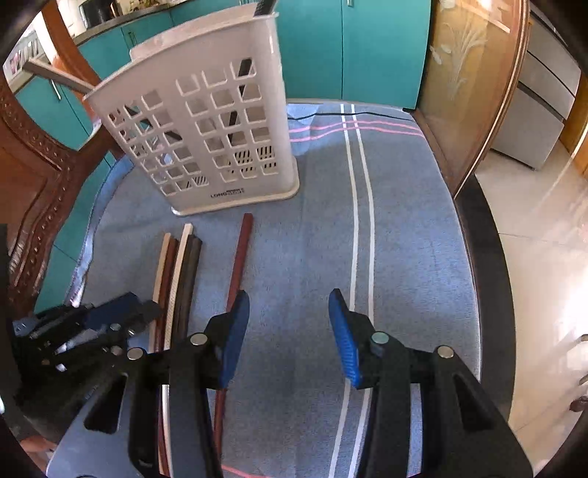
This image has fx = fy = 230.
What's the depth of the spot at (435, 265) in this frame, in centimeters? 14.5
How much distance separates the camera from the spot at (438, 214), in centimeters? 16.3
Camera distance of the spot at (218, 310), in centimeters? 15.8
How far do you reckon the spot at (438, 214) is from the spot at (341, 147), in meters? 0.116
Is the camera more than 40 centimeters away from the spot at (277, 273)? No
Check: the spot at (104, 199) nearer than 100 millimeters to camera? No
